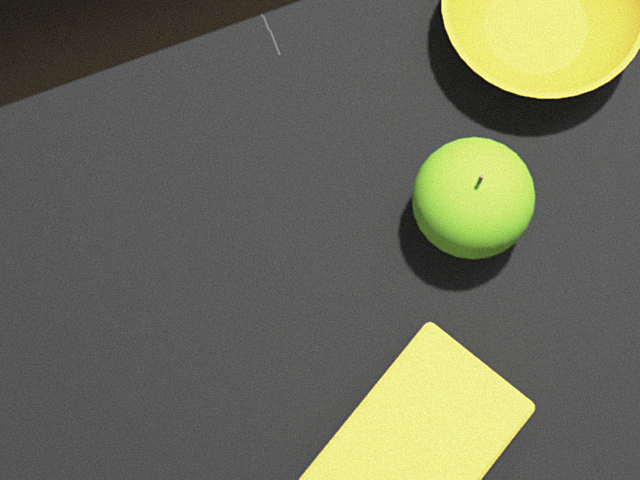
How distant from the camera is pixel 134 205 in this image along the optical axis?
0.54 m

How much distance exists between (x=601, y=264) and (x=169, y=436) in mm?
258

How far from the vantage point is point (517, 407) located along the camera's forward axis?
477 millimetres

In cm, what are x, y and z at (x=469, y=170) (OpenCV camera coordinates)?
(7.6, -3.5, 47.5)

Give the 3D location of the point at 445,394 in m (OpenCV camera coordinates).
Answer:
(0.065, 0.080, 0.481)

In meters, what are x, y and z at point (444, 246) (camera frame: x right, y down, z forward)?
(0.066, 0.003, 0.490)

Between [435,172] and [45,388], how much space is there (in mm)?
246

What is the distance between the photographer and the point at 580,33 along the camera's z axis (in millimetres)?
550

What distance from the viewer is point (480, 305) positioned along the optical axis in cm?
51.7

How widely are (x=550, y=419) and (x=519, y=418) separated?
0.109ft

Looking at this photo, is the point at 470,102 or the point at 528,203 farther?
the point at 470,102

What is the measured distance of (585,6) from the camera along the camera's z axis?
0.55m

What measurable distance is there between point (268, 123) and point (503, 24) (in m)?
0.15

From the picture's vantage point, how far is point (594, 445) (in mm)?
496

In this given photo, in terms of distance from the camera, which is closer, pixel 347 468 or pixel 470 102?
pixel 347 468

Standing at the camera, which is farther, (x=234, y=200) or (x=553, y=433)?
(x=234, y=200)

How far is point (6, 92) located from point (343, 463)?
69.8cm

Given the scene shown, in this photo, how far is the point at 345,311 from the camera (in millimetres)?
520

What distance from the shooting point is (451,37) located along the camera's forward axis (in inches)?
20.51

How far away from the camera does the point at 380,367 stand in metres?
0.51

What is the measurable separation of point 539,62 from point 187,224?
227mm
